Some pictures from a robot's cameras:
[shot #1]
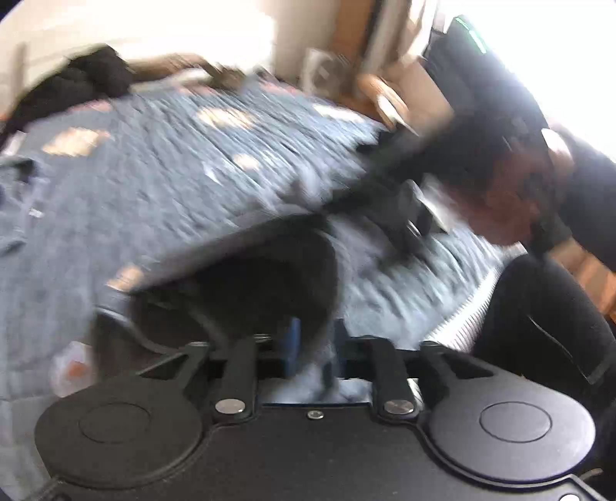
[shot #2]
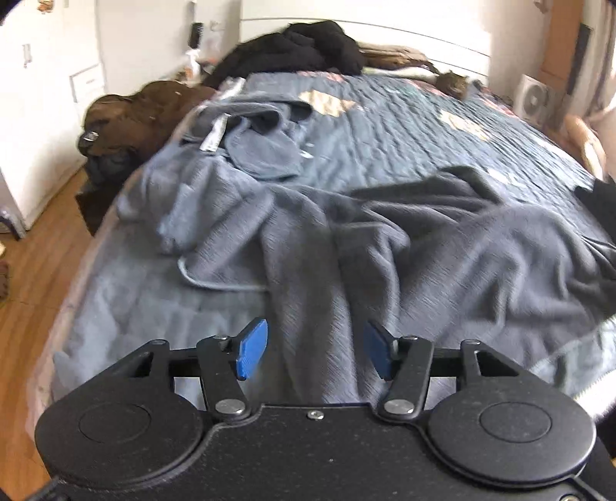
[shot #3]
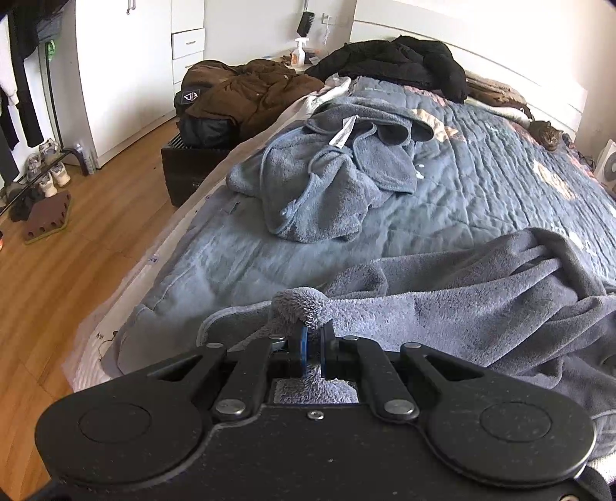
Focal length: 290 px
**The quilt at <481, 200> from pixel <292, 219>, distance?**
In the real scene, the quilt at <481, 200> and pixel <292, 219> are separated by 41 centimeters, point to point.

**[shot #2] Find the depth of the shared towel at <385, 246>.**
The shared towel at <385, 246> has a depth from the camera of 29 centimeters.

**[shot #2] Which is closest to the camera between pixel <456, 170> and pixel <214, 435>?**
Of pixel <456, 170> and pixel <214, 435>, the shallower in depth is pixel <214, 435>.

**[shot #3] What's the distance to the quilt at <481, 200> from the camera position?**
From the lens, the quilt at <481, 200> is about 51 centimeters away.

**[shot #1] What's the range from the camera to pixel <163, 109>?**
Relative to the camera, pixel <163, 109> sits at a depth of 85 centimeters.

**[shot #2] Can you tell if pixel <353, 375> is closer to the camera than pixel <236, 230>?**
yes

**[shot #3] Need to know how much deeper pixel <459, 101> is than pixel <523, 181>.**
The difference in camera distance, pixel <459, 101> minus pixel <523, 181>, is 48 centimeters.

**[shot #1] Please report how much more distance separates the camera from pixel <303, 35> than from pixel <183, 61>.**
The depth of pixel <303, 35> exceeds that of pixel <183, 61> by 55 centimeters.

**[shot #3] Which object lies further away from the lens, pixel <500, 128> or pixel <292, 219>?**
Comparing how far pixel <500, 128> and pixel <292, 219> are from the camera, the farther is pixel <500, 128>.

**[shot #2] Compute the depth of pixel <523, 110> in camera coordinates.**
The camera sees pixel <523, 110> at a depth of 143 centimeters.

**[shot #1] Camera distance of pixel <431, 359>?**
Seen from the camera, pixel <431, 359> lies at a depth of 8 centimeters.

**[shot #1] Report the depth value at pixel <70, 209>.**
From the lens, pixel <70, 209> is about 35 centimeters away.

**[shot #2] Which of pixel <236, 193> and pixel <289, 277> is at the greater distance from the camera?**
Ranking pixel <236, 193> and pixel <289, 277> by depth, the farther comes out as pixel <236, 193>.

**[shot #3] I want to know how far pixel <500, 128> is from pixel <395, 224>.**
Pixel <500, 128> and pixel <395, 224> sit about 98 centimeters from each other.

